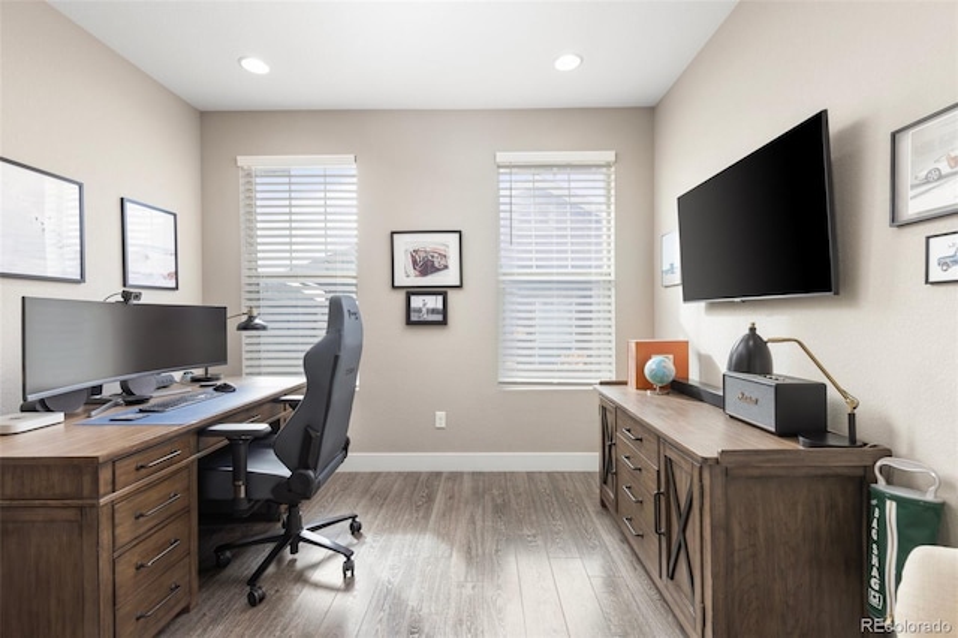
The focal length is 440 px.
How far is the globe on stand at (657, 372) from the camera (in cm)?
247.9
